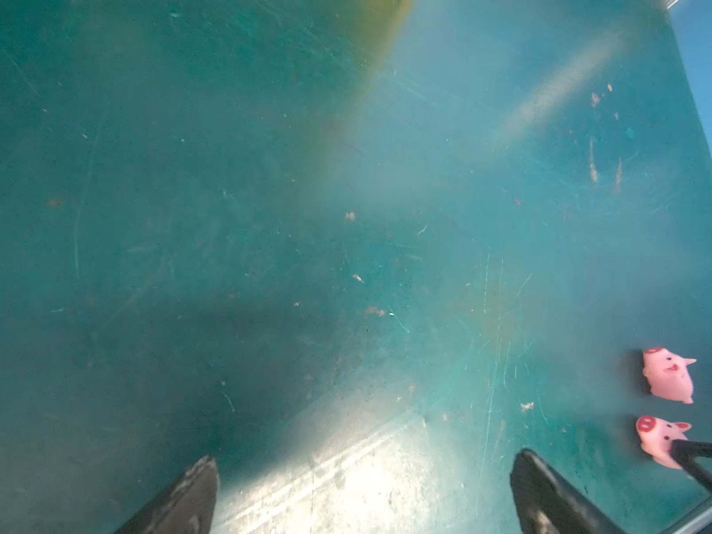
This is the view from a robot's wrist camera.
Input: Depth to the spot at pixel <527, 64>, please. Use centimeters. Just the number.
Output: 32.6
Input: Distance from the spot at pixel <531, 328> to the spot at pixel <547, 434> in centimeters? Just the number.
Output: 7.6
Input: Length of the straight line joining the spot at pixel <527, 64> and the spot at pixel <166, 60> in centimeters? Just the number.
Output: 33.3
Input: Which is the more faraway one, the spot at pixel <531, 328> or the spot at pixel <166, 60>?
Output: spot at pixel <531, 328>
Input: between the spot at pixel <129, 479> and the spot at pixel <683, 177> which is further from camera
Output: spot at pixel <683, 177>
